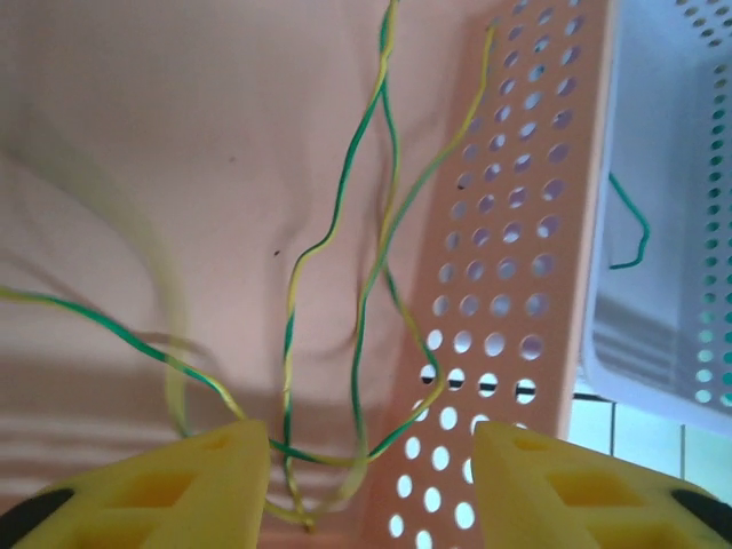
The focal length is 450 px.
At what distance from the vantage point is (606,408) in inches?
11.67

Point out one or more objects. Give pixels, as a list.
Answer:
- yellow-green cables (334, 227)

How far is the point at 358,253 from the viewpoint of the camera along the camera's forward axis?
198 millimetres

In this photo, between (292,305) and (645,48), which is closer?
(292,305)

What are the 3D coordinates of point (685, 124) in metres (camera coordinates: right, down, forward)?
(0.276, -0.131, 0.383)

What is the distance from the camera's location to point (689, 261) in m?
0.358

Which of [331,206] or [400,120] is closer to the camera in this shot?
[331,206]

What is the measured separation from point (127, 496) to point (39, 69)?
0.453ft

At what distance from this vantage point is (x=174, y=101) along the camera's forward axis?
6.34 inches

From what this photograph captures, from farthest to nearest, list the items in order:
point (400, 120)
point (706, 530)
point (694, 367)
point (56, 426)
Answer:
point (694, 367)
point (400, 120)
point (56, 426)
point (706, 530)

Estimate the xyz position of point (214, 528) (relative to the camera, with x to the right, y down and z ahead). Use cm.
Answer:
(-2.2, 3.7, 6.5)

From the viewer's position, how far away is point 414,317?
0.206m

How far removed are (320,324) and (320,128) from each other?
0.083 m

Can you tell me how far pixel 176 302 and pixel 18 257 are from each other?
4.7cm

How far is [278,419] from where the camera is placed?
0.174 metres

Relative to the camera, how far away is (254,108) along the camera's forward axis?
0.177 m

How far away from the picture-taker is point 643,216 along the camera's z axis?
333 millimetres

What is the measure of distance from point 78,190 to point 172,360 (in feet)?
0.206
